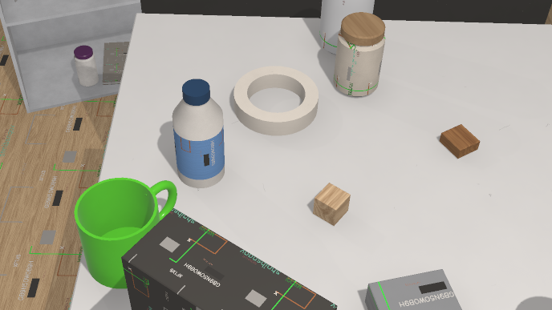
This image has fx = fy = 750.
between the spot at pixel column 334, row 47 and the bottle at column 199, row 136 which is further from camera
Farther: the spot at pixel column 334, row 47
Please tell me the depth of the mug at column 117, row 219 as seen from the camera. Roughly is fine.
I'd say 83 cm.
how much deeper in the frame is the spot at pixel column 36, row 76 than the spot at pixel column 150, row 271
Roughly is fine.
The gap is 184 cm.
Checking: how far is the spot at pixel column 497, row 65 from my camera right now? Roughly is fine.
That's 107 cm.
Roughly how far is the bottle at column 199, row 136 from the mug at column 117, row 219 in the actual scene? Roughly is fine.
roughly 13 cm
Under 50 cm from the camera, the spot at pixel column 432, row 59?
No.
